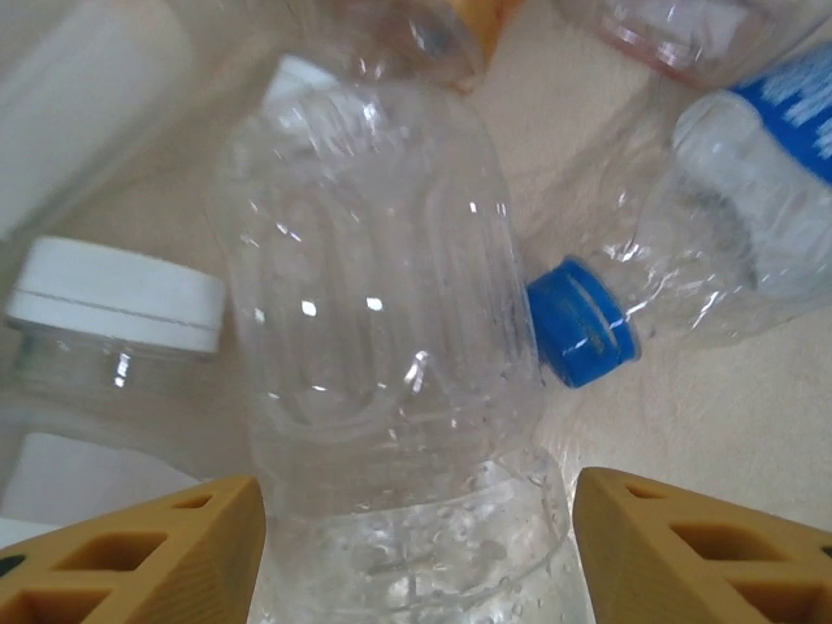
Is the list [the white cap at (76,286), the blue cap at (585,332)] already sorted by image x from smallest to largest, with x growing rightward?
yes
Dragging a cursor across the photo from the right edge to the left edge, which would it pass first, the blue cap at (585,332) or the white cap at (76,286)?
the blue cap
